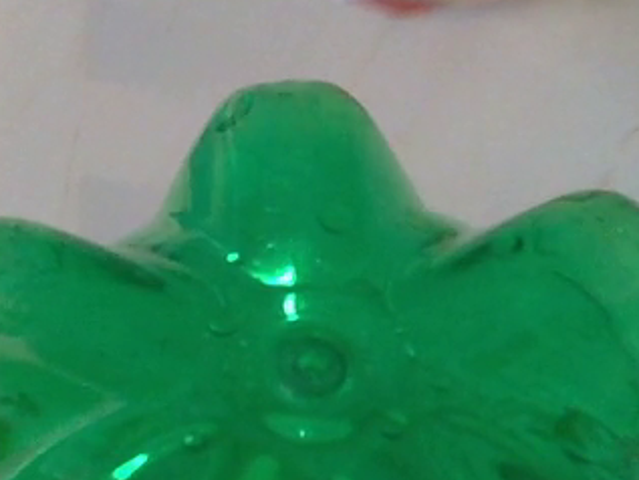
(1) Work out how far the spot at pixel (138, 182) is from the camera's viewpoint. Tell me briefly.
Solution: It's roughly 47.0 cm from the lens.
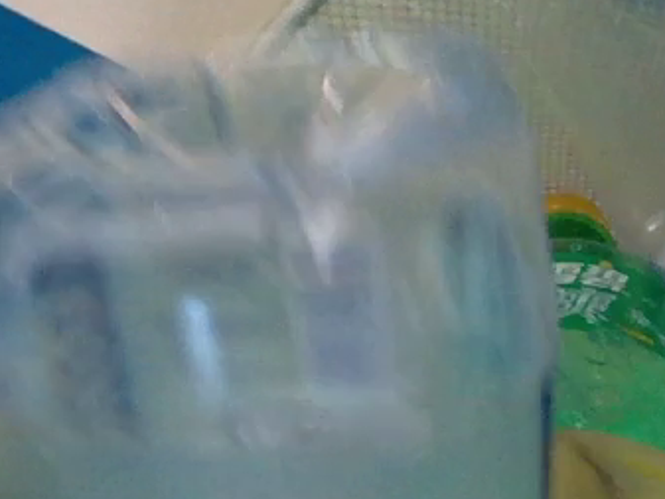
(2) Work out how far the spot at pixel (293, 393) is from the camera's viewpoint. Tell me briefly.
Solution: It's roughly 7.5 cm from the lens.
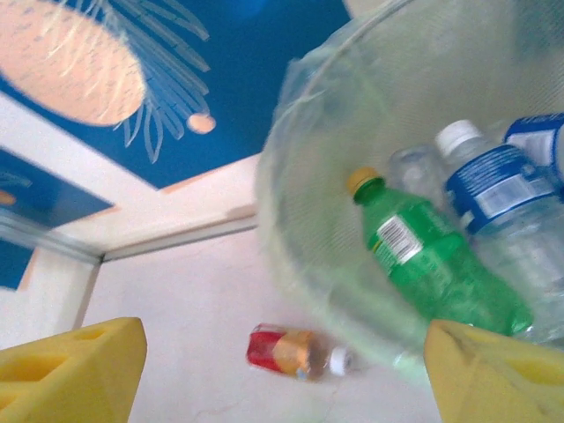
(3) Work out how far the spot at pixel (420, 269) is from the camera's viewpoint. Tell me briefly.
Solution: It's roughly 23.4 cm from the lens.
